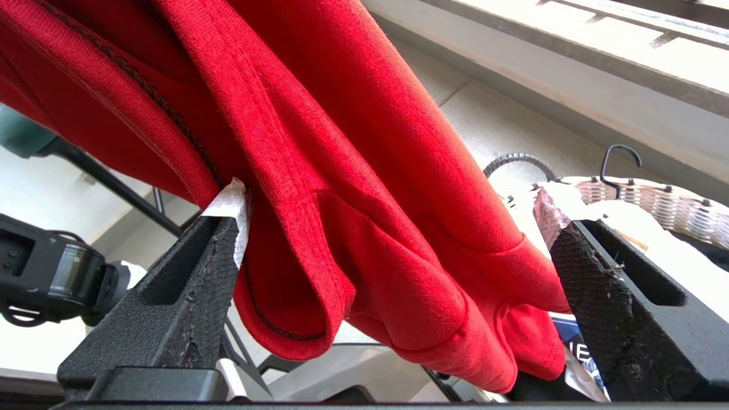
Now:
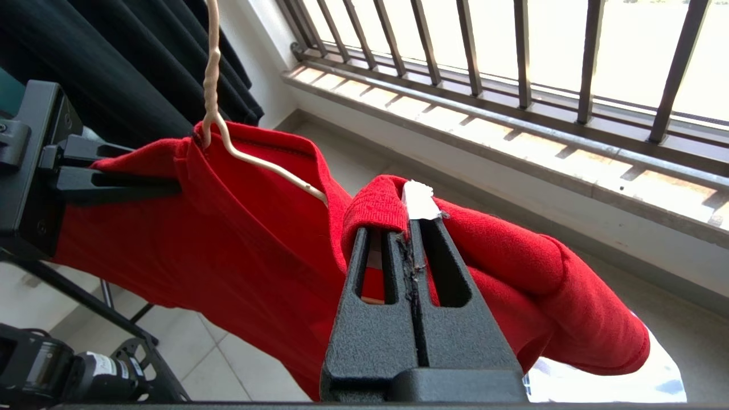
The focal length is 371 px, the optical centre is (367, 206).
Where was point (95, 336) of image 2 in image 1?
[149, 240]
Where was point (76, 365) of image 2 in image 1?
[109, 274]
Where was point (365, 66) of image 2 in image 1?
out of view
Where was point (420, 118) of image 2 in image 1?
[523, 17]
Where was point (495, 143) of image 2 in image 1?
[631, 52]
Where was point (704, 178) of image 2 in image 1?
out of view
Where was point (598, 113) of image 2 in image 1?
out of view
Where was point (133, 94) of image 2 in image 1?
out of view
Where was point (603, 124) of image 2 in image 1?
out of view
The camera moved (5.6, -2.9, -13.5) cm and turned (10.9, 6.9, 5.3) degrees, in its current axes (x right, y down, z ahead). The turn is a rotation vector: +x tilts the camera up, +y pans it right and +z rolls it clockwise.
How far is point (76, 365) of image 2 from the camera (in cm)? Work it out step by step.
Same point in image 1: (109, 274)
Lens distortion: small
With the camera's turn undone = (109, 274) rotated by (-10.9, -6.9, -5.3) degrees = (28, 393)
Shift in x = 28 − 76 = -48 px
Pixels from centre = 28 − 367 = -339 px
Depth = (focal length × move right − pixels from centre × move ahead) ÷ shift = (371 × 5.6 − (-339) × (-13.5)) ÷ (-48) = (2077.6 − 4576.5) ÷ (-48) = -2498.9 ÷ (-48) = 52.1 cm
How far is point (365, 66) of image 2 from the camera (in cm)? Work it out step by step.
Same point in image 1: out of view, so can't triangulate
Estimated depth ≈ 117.1 cm
